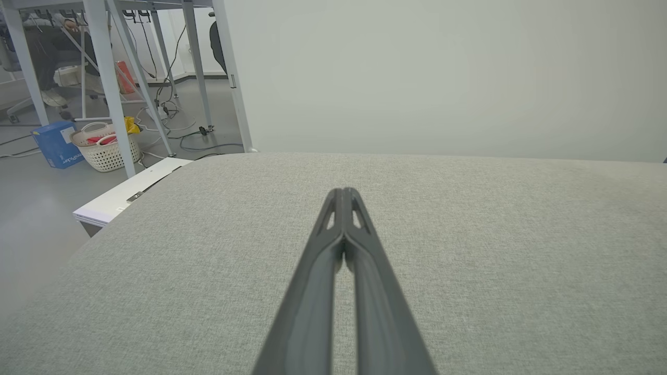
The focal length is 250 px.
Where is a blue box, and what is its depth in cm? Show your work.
Pixel: (61, 151)
Endpoints: (51, 123), (66, 167)
Span in the image = √((66 - 51)² + (167 - 123)²) = 46 px
Physical span ≈ 23.0 cm
Distance = focal length · physical span / span in the image = 250 · 23.0 / 46 = 125.0 cm
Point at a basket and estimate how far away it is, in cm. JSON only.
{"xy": [100, 154], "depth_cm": 117.1}
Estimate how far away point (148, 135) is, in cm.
156.7
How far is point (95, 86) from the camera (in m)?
2.103
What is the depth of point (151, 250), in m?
0.284
